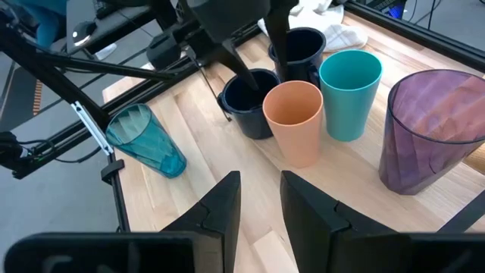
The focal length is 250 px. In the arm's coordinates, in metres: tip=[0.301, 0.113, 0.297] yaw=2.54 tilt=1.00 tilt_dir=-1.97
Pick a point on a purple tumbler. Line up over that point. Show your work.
Purple tumbler: at (428, 130)
Where the gripper would land: (313, 269)
Error right in the image ≈ 0.164 m
Error up in the image ≈ 0.128 m
Image right, in the arm's axes = (cos(yaw), sin(yaw)) = (cos(2.54), sin(2.54)) = (-0.824, 0.566)
Image up, in the arm's axes = (-sin(yaw), cos(yaw)) = (-0.566, -0.824)
Move = error right × image right + error up × image up = 0.164 × (-0.824, 0.566) + 0.128 × (-0.566, -0.824) = (-0.208, -0.013) m
Target = tip + move = (0.301, 0.113) + (-0.208, -0.013) = (0.093, 0.100) m
Length of the move = √((-0.208)² + (-0.013)²) = 0.208 m
Lined up before moving (within 0.02 m)? 0.208 ≥ 0.02, so no
